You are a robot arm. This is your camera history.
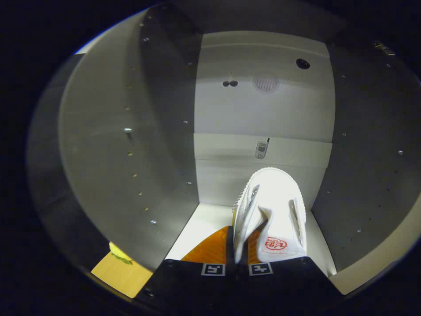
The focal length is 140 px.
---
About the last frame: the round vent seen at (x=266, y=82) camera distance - 0.27 metres.
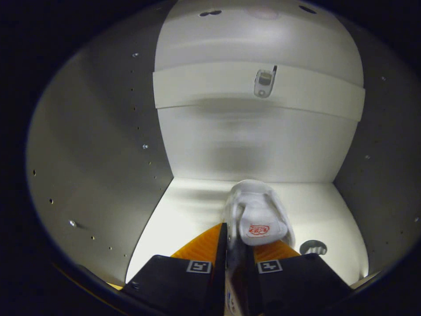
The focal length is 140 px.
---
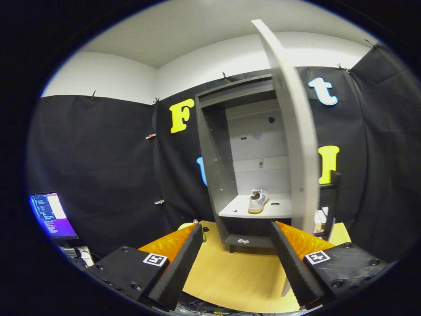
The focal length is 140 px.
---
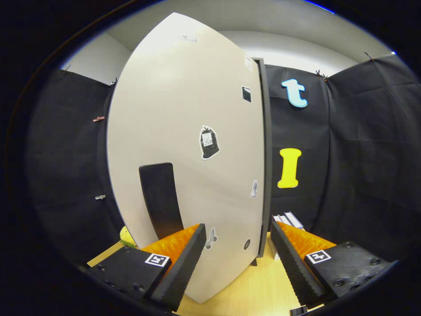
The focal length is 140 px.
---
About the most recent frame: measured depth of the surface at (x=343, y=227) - 0.56 metres.
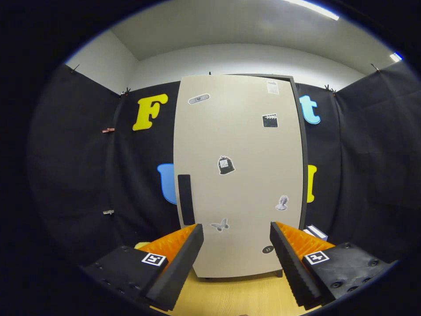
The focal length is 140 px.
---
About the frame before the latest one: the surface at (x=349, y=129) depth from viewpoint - 0.61 metres.
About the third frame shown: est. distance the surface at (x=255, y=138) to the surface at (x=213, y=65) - 1.00 metres.
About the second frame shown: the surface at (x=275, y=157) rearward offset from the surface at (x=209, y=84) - 0.04 metres.
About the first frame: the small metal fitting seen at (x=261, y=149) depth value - 0.31 metres.
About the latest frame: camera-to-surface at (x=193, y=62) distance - 1.04 metres.
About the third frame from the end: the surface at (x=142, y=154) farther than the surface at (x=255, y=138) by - 0.47 metres.
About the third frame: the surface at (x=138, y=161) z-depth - 1.20 metres.
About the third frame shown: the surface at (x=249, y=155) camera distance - 0.80 metres.
